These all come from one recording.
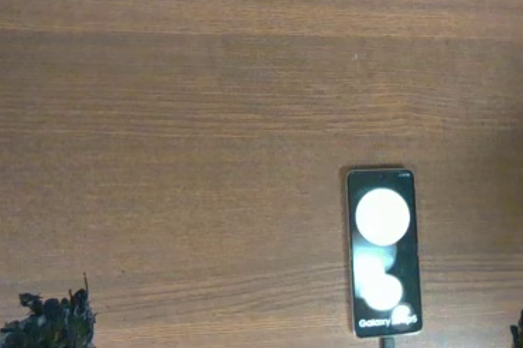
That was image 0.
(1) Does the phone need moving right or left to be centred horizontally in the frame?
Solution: Left.
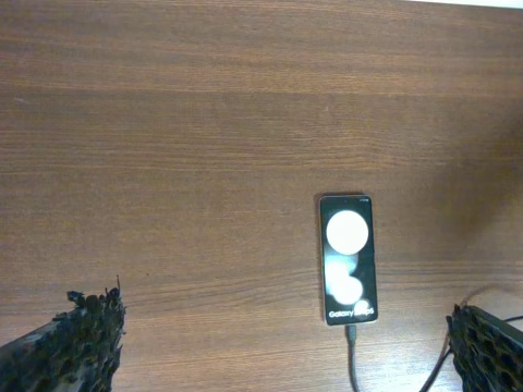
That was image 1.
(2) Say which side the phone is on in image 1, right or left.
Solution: Right.
